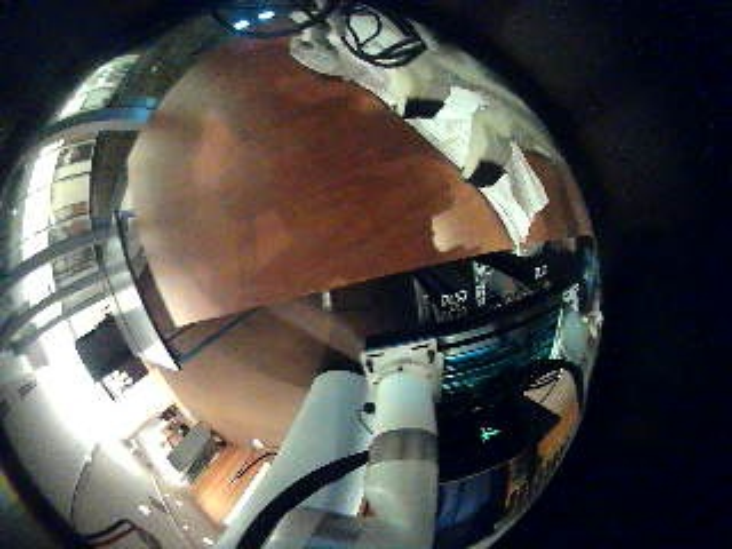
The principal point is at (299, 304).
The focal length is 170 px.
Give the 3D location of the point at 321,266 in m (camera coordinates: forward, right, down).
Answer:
(0.205, 0.029, -0.047)

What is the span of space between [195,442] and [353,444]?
18.077ft

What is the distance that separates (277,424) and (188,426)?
643.0 centimetres

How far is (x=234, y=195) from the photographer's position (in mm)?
211

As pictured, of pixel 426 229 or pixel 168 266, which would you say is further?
pixel 168 266

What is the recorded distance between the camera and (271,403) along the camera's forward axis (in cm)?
186.7

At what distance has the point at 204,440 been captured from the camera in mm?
3758

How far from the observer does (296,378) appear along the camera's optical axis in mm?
1469

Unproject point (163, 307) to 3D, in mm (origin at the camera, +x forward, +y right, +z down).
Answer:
(1990, -1855, 46)

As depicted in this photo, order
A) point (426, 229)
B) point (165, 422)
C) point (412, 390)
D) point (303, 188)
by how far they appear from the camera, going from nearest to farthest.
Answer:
point (426, 229)
point (303, 188)
point (412, 390)
point (165, 422)

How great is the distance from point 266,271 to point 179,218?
0.739ft

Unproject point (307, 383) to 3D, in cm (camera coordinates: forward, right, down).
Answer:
(143.1, 8.6, 69.9)

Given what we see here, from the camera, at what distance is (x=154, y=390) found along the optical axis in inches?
181.75

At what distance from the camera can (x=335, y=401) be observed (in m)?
0.870

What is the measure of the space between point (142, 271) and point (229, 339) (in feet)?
4.895

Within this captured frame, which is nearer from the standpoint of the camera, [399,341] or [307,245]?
[307,245]

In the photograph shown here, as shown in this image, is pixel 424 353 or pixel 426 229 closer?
pixel 426 229

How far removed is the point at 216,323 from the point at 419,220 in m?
1.809

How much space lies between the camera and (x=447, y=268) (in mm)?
466

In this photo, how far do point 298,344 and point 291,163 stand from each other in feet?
3.977

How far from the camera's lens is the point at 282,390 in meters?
1.638

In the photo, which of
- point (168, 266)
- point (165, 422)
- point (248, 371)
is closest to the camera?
point (168, 266)

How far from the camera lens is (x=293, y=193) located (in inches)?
7.13
